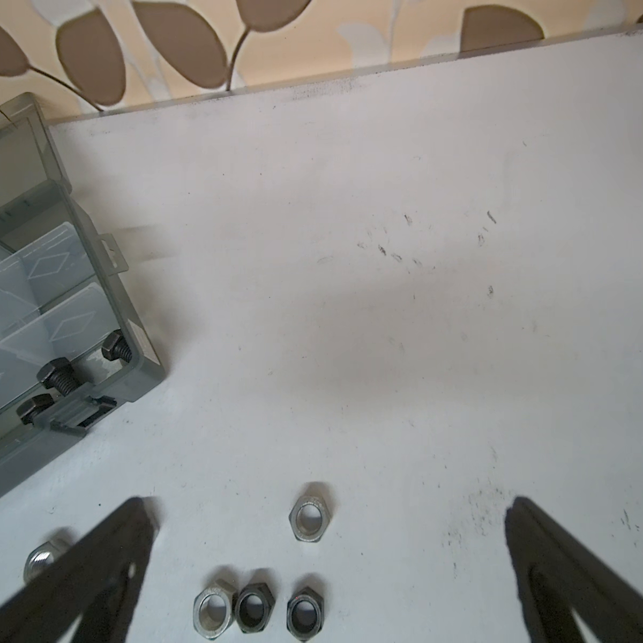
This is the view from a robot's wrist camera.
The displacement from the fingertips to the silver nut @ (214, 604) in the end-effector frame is seven centimetres left, sixteen centimetres down and six centimetres forward.
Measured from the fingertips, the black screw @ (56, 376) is twenty-eight centimetres away.
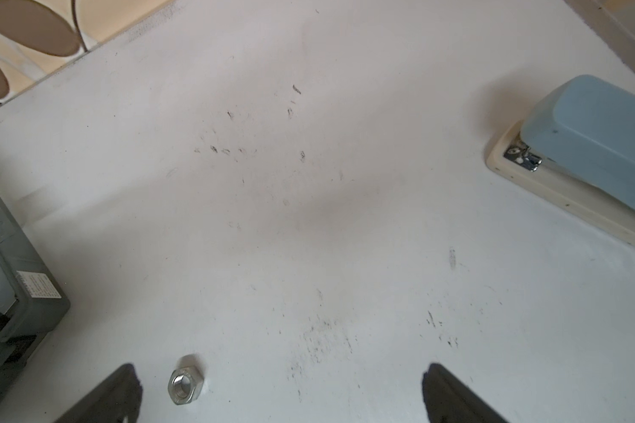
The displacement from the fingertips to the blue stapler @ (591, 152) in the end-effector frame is seventeen centimetres right, five centimetres up and nine centimetres forward.
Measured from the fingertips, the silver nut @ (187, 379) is eighteen centimetres away.
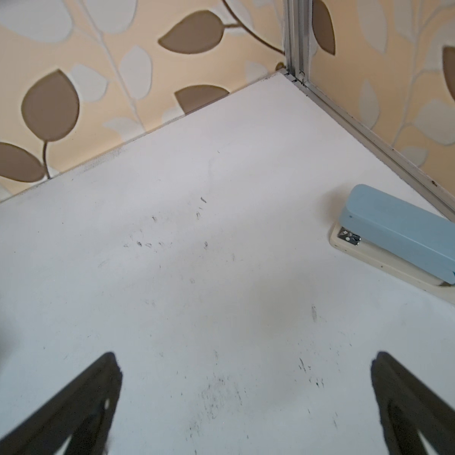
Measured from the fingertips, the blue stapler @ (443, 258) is nineteen centimetres away.
